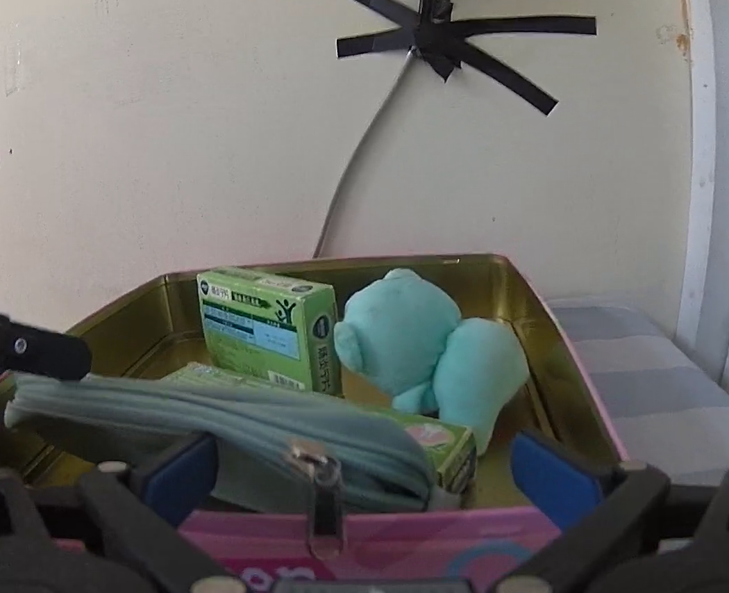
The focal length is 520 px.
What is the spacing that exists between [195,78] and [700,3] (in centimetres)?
46.0

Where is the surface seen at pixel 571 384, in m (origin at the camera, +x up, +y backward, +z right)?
(-0.038, -0.211, 0.090)

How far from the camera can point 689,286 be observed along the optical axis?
1.429 ft

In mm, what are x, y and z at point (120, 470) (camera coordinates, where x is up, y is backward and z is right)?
(-33, -88, -47)

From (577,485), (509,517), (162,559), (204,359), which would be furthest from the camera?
(204,359)

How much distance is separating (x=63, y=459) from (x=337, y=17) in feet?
1.281

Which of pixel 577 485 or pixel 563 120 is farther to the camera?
pixel 563 120

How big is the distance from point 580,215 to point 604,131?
8.1 cm

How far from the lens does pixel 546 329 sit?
0.873 feet

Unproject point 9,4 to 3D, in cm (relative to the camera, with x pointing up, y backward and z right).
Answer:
(31.8, -39.1, -38.1)

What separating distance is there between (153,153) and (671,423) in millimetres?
467

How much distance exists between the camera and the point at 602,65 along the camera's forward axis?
390 mm

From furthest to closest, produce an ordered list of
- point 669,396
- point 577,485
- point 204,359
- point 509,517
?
point 204,359
point 669,396
point 509,517
point 577,485

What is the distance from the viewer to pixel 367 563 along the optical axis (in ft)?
0.428

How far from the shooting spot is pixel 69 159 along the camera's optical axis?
0.449 meters

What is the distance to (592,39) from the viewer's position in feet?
1.257

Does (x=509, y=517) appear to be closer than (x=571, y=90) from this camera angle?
Yes

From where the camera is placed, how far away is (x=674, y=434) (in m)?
0.242

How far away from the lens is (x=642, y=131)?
0.406 metres

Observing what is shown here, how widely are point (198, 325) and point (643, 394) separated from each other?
1.170ft

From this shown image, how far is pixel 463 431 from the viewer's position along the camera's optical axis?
0.215 meters

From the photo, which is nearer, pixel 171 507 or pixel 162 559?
pixel 162 559

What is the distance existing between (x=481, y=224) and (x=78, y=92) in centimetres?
41.0
